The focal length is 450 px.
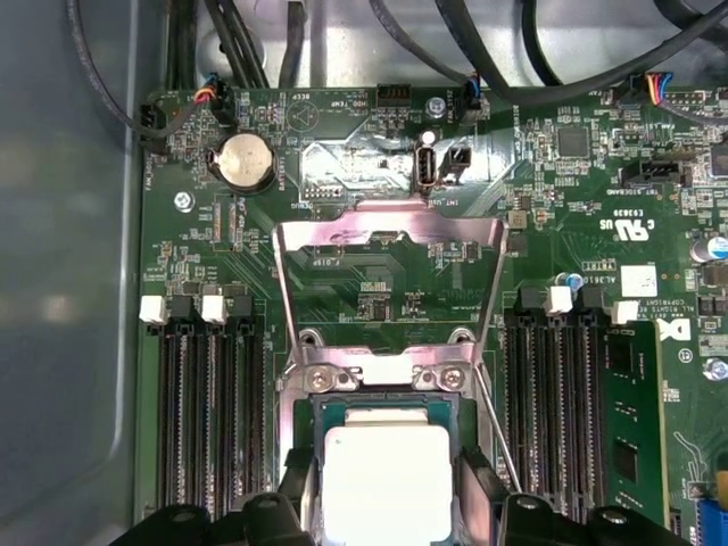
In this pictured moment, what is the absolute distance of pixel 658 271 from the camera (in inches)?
6.53

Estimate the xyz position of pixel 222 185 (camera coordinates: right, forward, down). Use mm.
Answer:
(-52, 169, -34)

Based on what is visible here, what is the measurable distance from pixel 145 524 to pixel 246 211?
0.350 ft

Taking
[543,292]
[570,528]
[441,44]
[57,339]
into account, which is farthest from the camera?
[441,44]

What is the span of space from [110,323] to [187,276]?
0.097ft

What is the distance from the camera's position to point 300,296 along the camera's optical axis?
16.5 centimetres

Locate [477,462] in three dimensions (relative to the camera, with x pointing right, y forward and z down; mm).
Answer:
(35, 138, 57)

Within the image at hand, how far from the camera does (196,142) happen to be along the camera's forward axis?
170 mm

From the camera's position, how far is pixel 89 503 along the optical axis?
13.9 cm

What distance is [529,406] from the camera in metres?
0.159

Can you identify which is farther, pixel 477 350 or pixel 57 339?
pixel 477 350

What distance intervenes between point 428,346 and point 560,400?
0.051 metres

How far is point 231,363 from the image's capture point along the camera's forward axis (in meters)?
0.161

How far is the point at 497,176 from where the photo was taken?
0.554 ft

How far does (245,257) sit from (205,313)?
0.093 feet

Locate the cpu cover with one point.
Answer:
(387, 220)

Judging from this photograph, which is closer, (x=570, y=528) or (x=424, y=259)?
(x=570, y=528)

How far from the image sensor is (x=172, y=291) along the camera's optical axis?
166 millimetres
